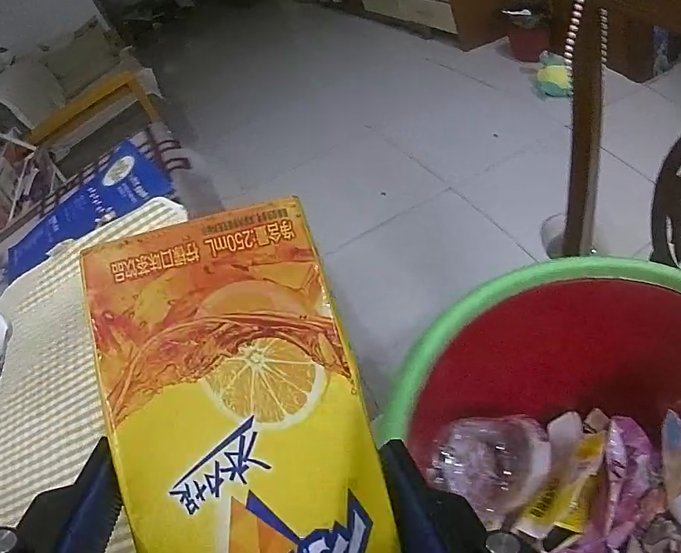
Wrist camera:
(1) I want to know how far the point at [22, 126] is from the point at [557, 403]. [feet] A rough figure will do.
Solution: Roughly 7 ft.
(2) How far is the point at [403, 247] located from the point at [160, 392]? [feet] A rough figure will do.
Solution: Close to 5 ft.
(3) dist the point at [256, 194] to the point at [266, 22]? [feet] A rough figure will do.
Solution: Estimated: 9 ft.
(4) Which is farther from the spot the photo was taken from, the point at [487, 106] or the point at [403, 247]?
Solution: The point at [487, 106] is further.
